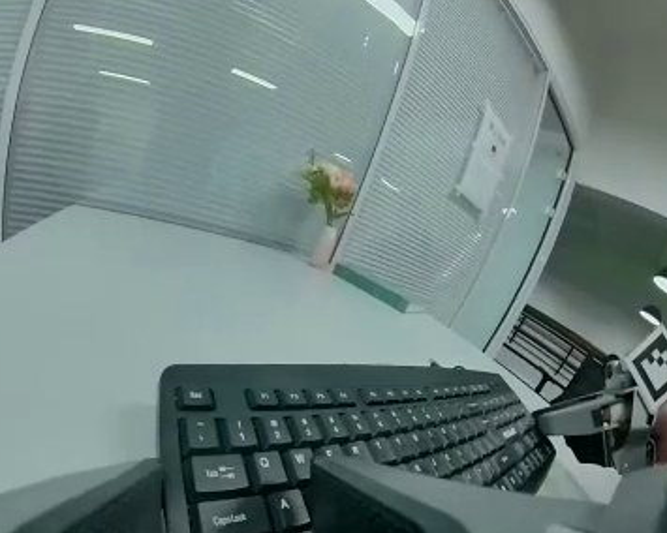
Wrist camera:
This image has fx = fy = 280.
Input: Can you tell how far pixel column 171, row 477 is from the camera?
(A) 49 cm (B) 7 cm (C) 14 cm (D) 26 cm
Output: B
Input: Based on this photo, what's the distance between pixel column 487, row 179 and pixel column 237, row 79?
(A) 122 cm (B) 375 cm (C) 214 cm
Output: A
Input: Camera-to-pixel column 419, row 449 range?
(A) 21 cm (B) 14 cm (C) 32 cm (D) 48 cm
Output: B
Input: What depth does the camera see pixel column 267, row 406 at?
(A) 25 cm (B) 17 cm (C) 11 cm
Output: C
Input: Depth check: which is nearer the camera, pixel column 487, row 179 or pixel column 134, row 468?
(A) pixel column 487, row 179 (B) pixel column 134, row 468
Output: B
